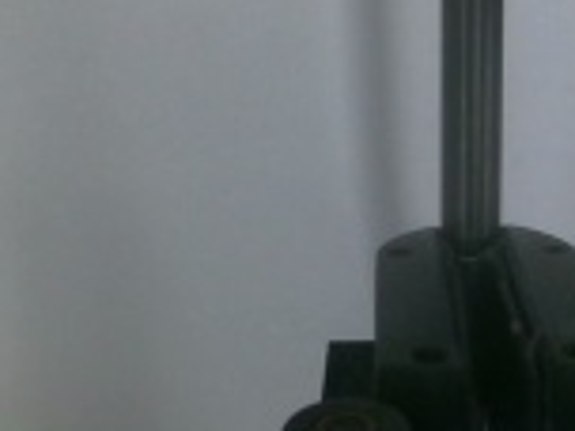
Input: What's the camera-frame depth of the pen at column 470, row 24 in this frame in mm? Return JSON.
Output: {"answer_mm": 85}
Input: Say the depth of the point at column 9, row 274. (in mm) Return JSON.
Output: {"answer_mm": 163}
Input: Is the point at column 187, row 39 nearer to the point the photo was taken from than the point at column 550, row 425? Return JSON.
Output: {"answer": false}
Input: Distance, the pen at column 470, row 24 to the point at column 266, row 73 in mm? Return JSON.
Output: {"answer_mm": 75}
